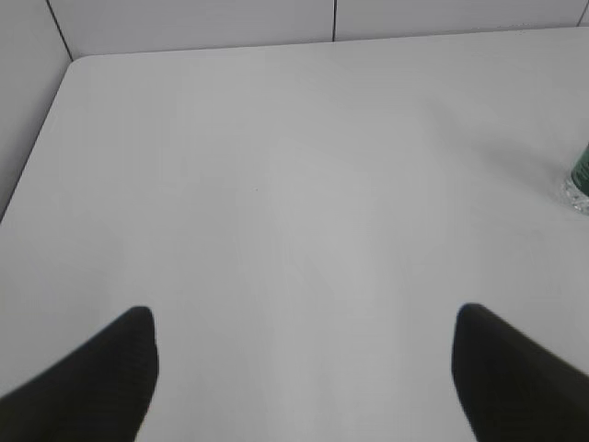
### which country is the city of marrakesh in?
morocco

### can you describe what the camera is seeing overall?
it's a mostly bare, pale surface with thin dark seams near the top and left side. two blurry dark gripper fingers poke in at the bottom corners. part of a green object with a clear or shiny base is cut off at the right edge, with a soft shadow beside it.

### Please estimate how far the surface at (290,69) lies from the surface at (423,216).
Best guess: 0.310 meters.

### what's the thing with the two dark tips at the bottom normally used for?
gripping and picking things up

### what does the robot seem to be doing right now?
nothing clear, its gripper is just open over a surface

